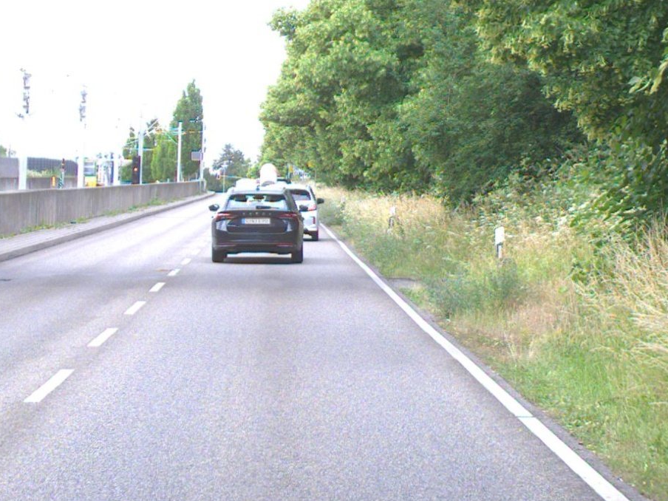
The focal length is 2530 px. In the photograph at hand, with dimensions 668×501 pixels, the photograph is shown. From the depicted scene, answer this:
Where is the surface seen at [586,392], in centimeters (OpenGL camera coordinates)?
(189, -105, -1904)

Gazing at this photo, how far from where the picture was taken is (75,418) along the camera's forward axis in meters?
16.8

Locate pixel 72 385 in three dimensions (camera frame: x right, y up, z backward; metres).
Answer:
(-2.03, -1.03, -19.59)

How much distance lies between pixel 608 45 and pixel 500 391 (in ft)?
14.1

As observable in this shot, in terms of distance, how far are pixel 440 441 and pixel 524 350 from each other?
8011 millimetres

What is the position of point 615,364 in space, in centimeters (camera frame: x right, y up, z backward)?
(214, -86, -1926)

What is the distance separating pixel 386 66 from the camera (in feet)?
218

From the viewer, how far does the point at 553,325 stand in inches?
1025

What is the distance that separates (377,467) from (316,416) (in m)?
3.11

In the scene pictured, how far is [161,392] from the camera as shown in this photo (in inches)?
748

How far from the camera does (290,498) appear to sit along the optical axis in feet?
41.3

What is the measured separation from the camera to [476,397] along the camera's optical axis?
1885cm

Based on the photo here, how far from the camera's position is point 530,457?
14.6 meters

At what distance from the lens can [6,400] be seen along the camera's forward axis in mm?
18075

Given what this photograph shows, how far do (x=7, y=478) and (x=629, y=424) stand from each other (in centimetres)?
454

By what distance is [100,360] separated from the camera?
22.2m
